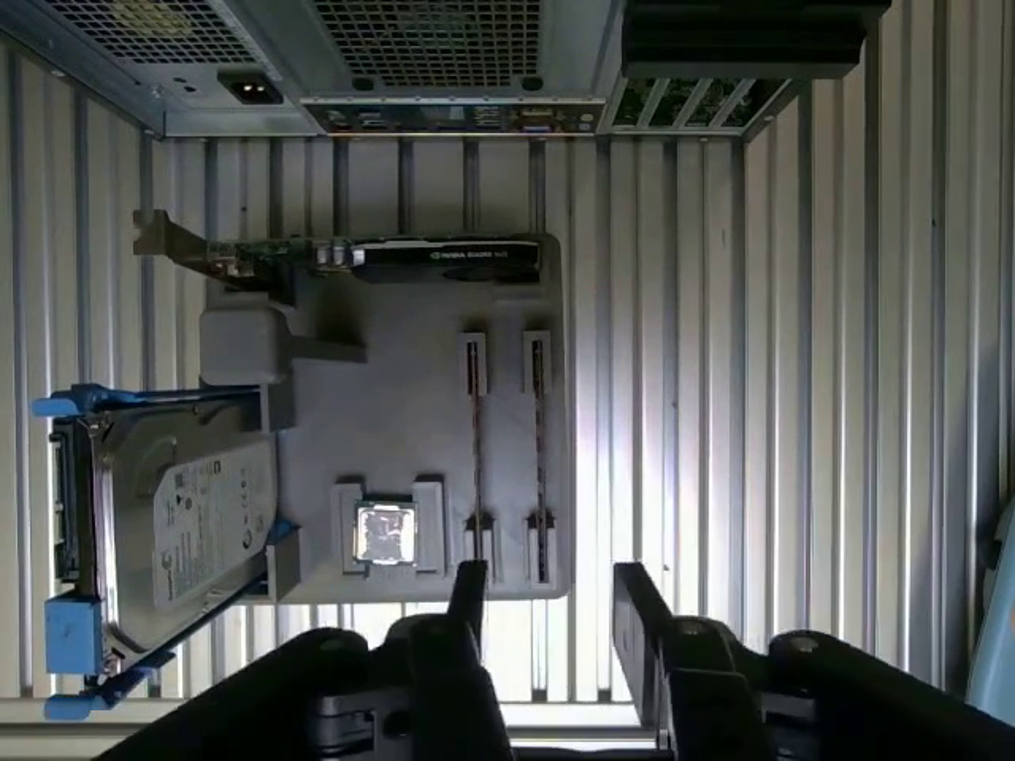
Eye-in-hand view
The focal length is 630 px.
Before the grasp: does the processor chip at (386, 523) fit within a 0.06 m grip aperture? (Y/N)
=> Y
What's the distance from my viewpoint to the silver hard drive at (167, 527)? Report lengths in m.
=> Estimated at 0.260 m.
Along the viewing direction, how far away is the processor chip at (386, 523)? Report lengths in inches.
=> 14.2 in from the camera.
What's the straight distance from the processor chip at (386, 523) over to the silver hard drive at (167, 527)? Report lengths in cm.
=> I'd say 12.5 cm.
